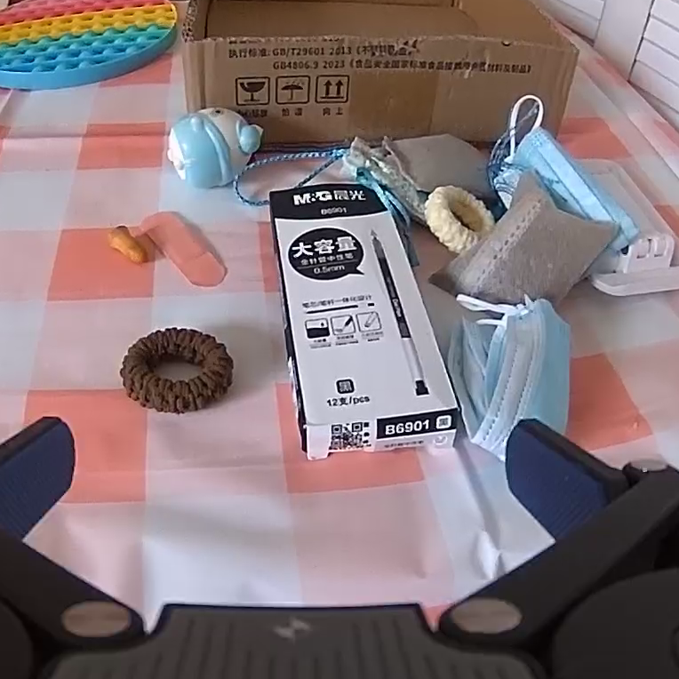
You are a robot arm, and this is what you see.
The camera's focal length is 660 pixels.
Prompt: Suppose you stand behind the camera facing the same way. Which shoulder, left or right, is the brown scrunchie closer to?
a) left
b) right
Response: a) left

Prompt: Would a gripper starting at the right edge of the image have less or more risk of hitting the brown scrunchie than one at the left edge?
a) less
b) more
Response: a) less

